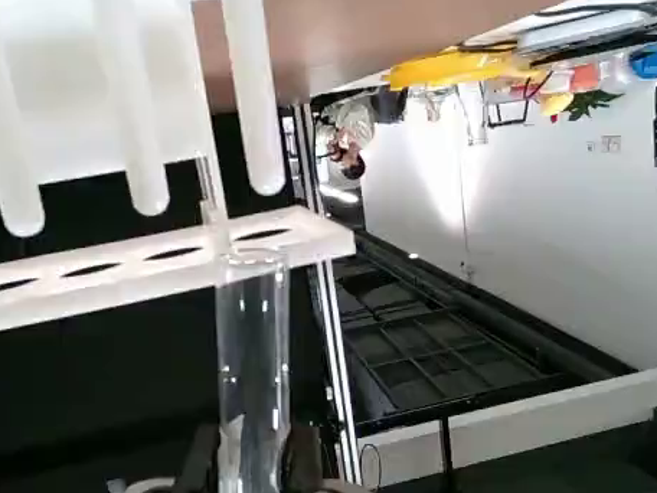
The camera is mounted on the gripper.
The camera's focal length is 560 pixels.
Q: Which is at less depth: pixel [25, 41] or pixel [324, 378]?
A: Looks like pixel [25, 41].
Q: How much distance separates the camera from pixel [627, 2] (inches)?
A: 20.5 inches or so.
Q: Give the 3D distance separating pixel [434, 15] and pixel [185, 42]. [inches]
A: My estimate is 11.1 inches.
Q: In this image, which is closer: pixel [434, 15] or pixel [307, 480]?
A: Looks like pixel [307, 480].
Q: Can you tell how far pixel [565, 26] is from the camera (inches)?
A: It's about 24.5 inches away.
Q: Could you estimate how far pixel [185, 42] is from the camera (inches)?
A: It's about 6.1 inches away.
